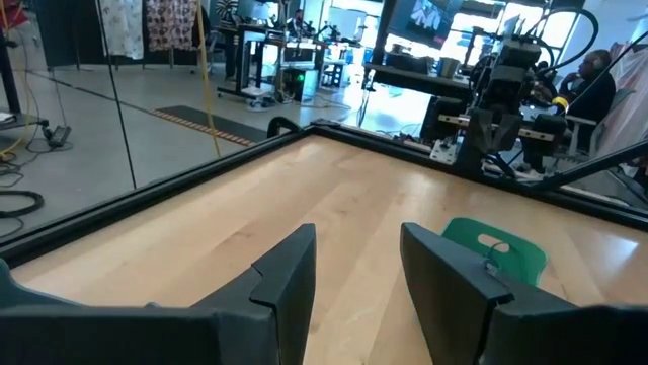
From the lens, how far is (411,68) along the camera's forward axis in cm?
131.6

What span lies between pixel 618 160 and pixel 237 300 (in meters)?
0.773

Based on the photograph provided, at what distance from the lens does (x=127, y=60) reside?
4.488m

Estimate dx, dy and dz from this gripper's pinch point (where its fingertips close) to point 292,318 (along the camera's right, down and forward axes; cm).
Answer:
(-1.8, 1.1, -3.6)

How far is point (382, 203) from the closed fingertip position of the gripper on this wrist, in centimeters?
40.8

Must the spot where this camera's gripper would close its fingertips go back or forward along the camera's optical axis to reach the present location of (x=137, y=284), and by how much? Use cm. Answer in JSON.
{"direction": "forward", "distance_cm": 16.7}

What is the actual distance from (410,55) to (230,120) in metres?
2.434

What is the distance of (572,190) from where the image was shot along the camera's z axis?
69.9 centimetres

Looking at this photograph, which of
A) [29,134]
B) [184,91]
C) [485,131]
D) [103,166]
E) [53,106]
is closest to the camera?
[485,131]

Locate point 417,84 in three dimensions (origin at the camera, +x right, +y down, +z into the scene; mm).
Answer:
(369, -411, 1328)

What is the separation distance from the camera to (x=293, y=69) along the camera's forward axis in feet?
14.175

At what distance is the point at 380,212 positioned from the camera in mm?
481

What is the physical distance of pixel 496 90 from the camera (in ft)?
1.654

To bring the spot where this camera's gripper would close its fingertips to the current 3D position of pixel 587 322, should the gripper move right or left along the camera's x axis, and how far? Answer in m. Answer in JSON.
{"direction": "right", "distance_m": 0.021}

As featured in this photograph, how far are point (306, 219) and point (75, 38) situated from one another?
487.7 cm

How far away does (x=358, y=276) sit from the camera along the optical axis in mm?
341

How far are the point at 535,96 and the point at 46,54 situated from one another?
194.57 inches

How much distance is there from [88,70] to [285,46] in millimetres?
2622

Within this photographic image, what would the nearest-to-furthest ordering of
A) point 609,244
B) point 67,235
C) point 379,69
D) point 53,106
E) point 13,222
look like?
point 67,235
point 609,244
point 379,69
point 13,222
point 53,106

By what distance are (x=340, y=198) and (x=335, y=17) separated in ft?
13.966

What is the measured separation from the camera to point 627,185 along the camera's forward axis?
3252 millimetres

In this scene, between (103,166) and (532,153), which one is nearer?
(532,153)

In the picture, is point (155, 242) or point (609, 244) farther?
point (609, 244)

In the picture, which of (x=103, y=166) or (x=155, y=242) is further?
(x=103, y=166)

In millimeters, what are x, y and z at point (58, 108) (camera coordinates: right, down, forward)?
(-2440, -698, 2947)

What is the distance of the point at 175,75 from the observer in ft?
15.599

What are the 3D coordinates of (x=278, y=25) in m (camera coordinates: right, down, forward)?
(-0.607, -2.031, 4.148)
